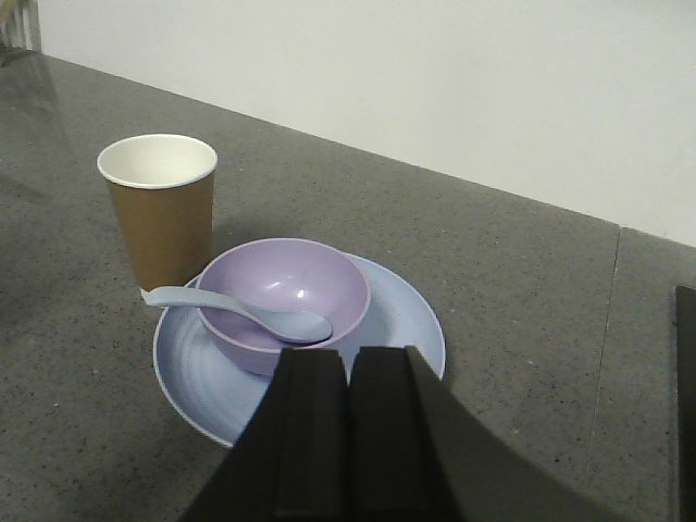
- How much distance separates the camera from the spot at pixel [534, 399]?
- Estimated at 42.5 centimeters.
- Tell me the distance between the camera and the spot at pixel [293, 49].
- 75.6 centimeters, roughly.
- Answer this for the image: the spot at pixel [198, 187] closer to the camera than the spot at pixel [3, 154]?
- yes
